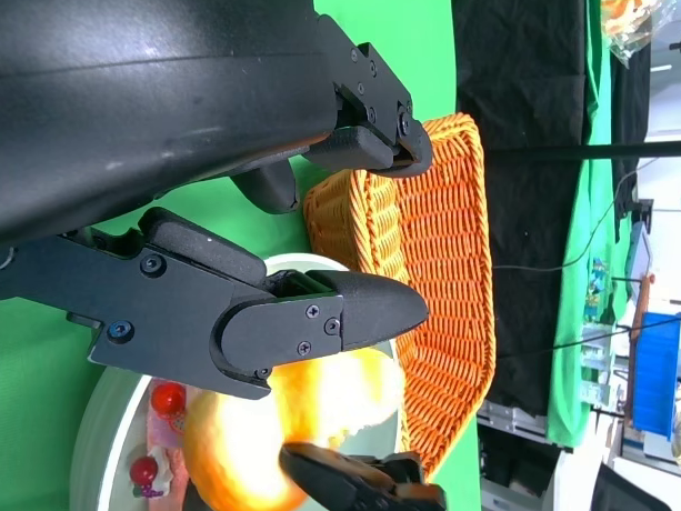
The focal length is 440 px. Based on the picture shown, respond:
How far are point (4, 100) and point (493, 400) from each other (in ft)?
3.78

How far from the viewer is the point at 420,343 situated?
49.1cm

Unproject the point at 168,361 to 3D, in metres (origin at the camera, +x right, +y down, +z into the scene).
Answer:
(-0.036, 0.022, 0.091)

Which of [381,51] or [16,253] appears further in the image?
[381,51]

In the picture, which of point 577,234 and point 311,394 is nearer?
point 311,394

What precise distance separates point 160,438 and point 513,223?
0.80m

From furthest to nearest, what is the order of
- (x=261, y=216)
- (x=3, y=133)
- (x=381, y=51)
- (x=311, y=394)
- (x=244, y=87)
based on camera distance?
(x=381, y=51) → (x=261, y=216) → (x=311, y=394) → (x=244, y=87) → (x=3, y=133)

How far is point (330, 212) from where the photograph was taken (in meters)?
0.32

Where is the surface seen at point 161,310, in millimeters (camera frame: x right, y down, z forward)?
(-36, 11, 87)

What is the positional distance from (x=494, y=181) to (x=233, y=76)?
872 millimetres

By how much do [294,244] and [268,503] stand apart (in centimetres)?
20.7

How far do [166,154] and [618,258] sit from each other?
1.32 metres

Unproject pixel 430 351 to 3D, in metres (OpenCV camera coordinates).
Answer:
(0.101, 0.107, 0.488)

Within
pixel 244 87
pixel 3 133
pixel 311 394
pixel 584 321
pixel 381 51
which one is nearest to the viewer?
pixel 3 133

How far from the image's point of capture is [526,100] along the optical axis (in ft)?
2.56

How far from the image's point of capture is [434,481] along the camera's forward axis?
584mm

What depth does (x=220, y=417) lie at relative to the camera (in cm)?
16.9

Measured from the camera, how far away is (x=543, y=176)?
812mm

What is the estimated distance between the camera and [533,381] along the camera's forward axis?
3.211 feet

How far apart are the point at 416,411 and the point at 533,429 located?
75.1 centimetres

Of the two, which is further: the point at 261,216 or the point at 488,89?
the point at 488,89

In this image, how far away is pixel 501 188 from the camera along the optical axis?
2.841 feet

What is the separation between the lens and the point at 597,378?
3.123 ft
